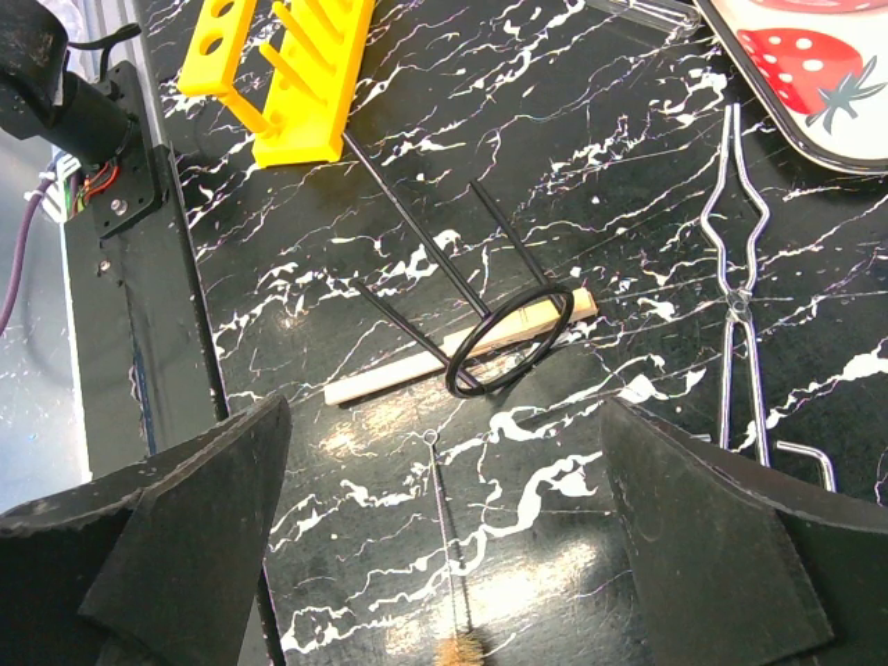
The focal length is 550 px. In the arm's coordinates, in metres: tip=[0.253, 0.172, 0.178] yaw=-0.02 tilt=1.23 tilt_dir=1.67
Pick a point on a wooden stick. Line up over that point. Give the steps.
Wooden stick: pixel (537, 318)
Spot straight below the gripper: (543, 470)
Offset right in the picture ≈ 0.004 m
Offset up in the picture ≈ 0.082 m
Picture right, in the arm's axes = (cos(yaw), sin(yaw)) = (cos(-0.02), sin(-0.02)) = (1.000, -0.020)
Picture up, in the arm's axes = (-sin(yaw), cos(yaw)) = (0.020, 1.000)
Move = offset right × picture right + offset up × picture up = 0.004 × (1.000, -0.020) + 0.082 × (0.020, 1.000) = (0.006, 0.082) m
Goal = tip + move = (0.253, 0.172) + (0.006, 0.082) = (0.259, 0.254) m
Distance to move = √(0.006² + 0.082²) = 0.082 m
Lined up before the move (within 0.02 m)? 0.082 ≥ 0.02, so no
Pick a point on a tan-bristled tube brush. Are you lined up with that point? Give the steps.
Tan-bristled tube brush: pixel (466, 644)
Spot straight below the gripper: (543, 470)
Offset right in the picture ≈ -0.043 m
Offset up in the picture ≈ -0.087 m
Picture right, in the arm's axes = (cos(yaw), sin(yaw)) = (cos(-0.02), sin(-0.02)) = (1.000, -0.020)
Picture up, in the arm's axes = (-sin(yaw), cos(yaw)) = (0.020, 1.000)
Move = offset right × picture right + offset up × picture up = -0.043 × (1.000, -0.020) + (-0.087) × (0.020, 1.000) = (-0.045, -0.086) m
Goal = tip + move = (0.253, 0.172) + (-0.045, -0.086) = (0.208, 0.086) m
Distance to move = √((-0.045)² + (-0.086)²) = 0.097 m
Lined up (within 0.02 m)? 0.097 ≥ 0.02, so no
